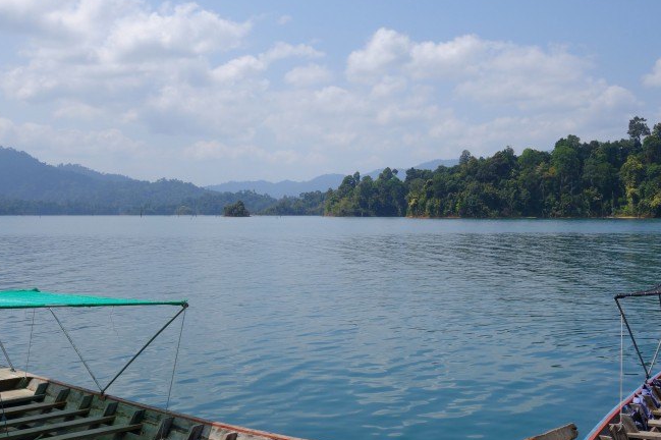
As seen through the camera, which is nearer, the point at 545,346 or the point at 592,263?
the point at 545,346

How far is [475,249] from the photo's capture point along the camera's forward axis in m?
66.4

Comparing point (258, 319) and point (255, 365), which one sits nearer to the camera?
point (255, 365)

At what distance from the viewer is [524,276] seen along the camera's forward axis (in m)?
41.7

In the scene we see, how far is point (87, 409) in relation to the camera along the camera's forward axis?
12.0m

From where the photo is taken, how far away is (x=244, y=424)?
14868 mm

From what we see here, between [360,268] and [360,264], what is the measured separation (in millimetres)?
3315

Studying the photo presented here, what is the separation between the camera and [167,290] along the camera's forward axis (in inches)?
1419

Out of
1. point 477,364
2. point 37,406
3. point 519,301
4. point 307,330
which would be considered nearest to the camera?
point 37,406

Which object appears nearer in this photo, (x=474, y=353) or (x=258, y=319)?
(x=474, y=353)

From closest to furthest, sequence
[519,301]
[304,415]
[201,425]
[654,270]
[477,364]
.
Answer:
[201,425], [304,415], [477,364], [519,301], [654,270]

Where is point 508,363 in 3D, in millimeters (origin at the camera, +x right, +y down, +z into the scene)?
(5239, 4209, 19766)

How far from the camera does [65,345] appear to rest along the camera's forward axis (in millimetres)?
23041

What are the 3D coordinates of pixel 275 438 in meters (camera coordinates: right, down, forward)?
(-0.77, 3.08, 9.54)

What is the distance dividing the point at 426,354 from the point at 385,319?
6.35 metres

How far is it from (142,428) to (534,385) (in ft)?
34.6

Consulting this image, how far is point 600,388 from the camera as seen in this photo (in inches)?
671

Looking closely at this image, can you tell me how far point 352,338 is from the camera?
2355 cm

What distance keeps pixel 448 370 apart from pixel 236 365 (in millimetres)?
6190

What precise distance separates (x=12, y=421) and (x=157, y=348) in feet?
36.9

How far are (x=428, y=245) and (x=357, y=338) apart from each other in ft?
164

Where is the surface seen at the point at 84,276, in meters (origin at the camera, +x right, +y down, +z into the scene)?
(-15.76, 3.63, 43.11)

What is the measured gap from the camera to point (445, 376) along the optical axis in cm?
1836
